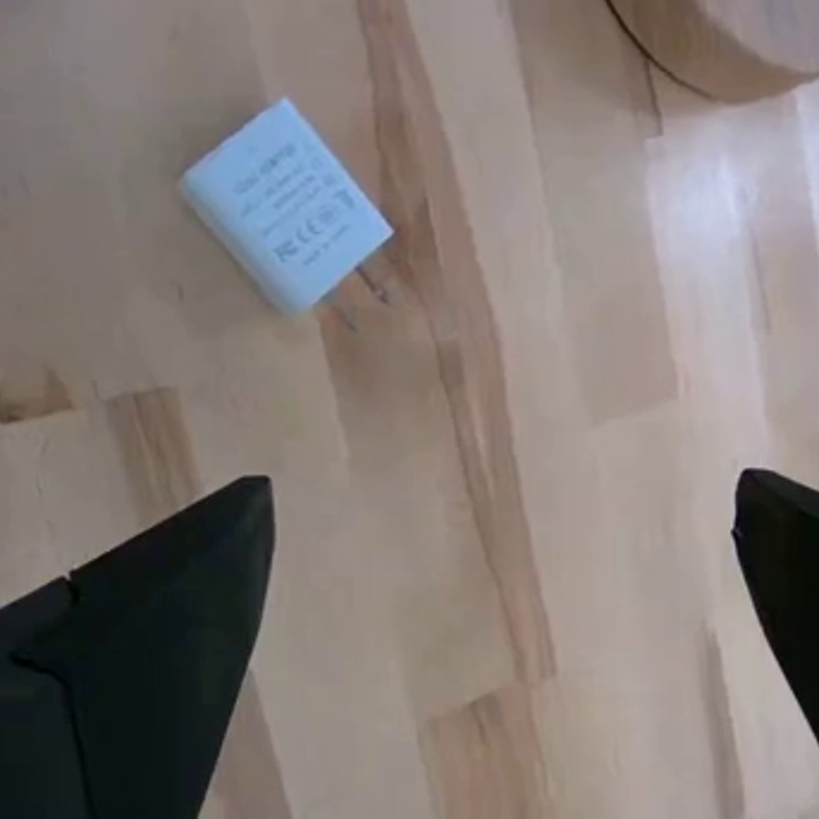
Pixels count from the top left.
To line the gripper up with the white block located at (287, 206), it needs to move 5 cm left.
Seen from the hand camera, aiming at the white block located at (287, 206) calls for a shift up.
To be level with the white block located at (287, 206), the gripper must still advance 11 cm.
